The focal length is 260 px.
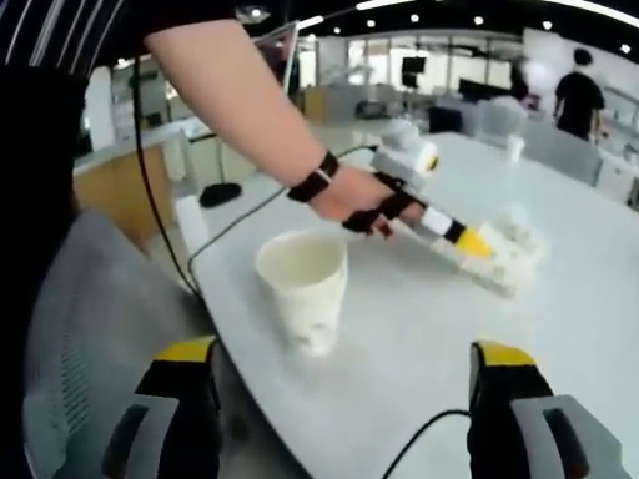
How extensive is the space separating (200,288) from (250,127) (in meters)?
0.220

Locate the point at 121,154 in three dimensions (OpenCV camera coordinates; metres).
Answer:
(-1.409, -0.569, 1.405)

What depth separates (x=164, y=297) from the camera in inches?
11.36

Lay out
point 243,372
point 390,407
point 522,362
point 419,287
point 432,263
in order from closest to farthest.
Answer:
point 522,362 → point 390,407 → point 243,372 → point 419,287 → point 432,263

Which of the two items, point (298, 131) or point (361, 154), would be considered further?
point (361, 154)

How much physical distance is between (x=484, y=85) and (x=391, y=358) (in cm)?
514.9

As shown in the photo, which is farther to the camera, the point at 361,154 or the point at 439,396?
the point at 361,154

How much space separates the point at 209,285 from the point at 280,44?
2.015ft

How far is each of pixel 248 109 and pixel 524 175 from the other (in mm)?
842

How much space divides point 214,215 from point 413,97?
530.9cm

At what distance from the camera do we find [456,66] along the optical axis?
4.019 meters

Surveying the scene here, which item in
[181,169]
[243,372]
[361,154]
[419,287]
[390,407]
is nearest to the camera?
[390,407]

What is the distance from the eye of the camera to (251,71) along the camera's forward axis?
0.211m

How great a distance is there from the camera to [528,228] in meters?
0.301

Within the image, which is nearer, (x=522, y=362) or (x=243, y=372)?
(x=522, y=362)

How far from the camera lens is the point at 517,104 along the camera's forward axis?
159.8cm

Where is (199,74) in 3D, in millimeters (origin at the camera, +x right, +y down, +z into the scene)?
(-117, -151, 193)

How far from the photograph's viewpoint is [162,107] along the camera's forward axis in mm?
4335

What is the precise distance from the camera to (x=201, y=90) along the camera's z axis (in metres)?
0.204

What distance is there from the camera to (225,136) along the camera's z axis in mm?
240

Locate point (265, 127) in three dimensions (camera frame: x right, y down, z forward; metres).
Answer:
(-0.054, -0.107, 0.237)

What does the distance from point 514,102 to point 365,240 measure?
7.667 ft

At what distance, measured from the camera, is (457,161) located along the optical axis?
719mm
